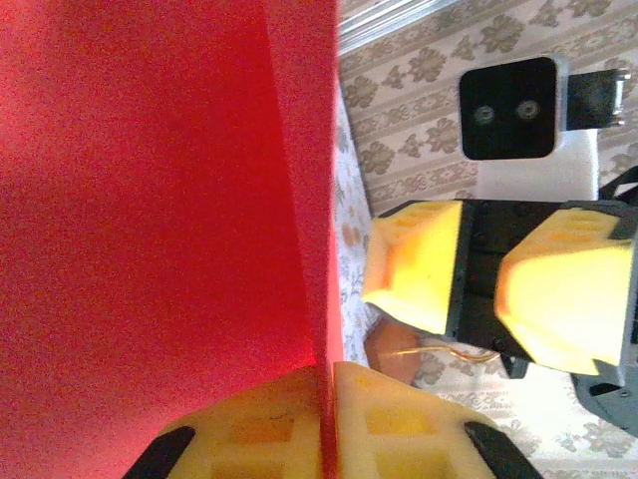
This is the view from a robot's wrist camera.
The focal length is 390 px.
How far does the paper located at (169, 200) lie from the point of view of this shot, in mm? 169
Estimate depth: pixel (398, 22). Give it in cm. 73.2
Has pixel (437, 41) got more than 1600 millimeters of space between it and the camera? no
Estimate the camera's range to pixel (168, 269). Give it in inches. 6.6
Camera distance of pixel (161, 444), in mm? 59
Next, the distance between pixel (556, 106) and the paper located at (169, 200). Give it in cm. 16.7
